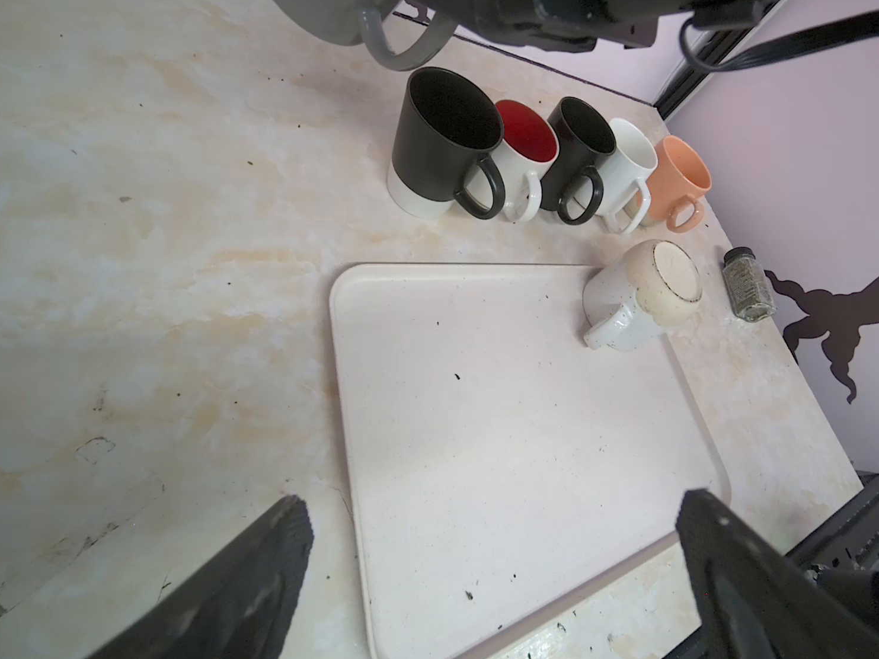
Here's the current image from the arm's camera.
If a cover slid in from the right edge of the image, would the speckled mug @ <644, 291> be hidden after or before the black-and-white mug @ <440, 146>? before
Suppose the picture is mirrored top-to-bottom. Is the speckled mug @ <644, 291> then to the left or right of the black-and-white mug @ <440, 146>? right
